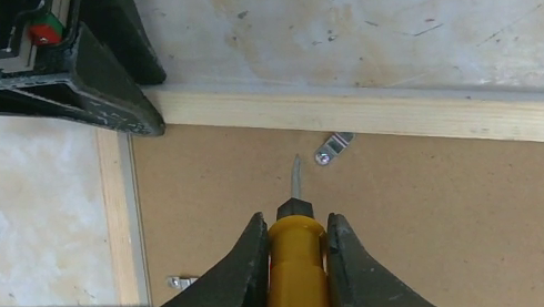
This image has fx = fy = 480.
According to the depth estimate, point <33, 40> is 14.2 cm from the camera.
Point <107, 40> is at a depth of 20.0 cm.
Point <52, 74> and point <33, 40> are 1.1 cm apart.
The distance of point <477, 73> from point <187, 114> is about 12.7 cm.
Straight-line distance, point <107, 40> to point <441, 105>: 13.8 cm.
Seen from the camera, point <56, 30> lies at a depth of 14.2 cm.
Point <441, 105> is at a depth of 18.9 cm.
